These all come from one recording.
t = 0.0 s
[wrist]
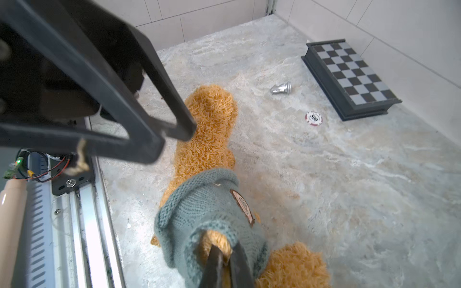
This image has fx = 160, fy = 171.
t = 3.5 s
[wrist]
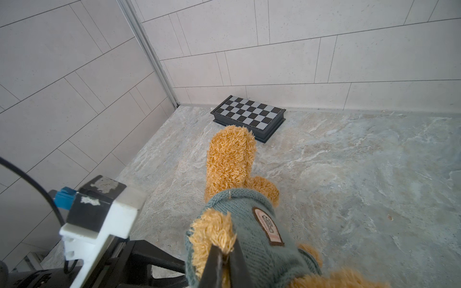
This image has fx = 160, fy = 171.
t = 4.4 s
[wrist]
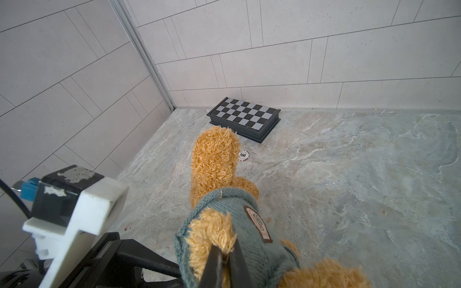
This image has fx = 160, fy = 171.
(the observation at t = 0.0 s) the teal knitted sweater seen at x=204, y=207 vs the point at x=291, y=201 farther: The point at x=291, y=201
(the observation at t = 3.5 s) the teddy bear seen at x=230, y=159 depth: 8.3 inches
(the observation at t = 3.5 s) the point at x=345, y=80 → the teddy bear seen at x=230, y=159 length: 19.4 inches
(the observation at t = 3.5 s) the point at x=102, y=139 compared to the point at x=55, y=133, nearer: The point at x=55, y=133
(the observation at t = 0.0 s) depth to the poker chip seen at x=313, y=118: 15.7 inches
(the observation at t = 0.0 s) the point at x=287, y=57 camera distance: 20.2 inches
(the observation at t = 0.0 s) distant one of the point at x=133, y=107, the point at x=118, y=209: The point at x=118, y=209
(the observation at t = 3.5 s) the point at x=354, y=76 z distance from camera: 18.3 inches
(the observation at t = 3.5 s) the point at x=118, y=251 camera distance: 7.0 inches
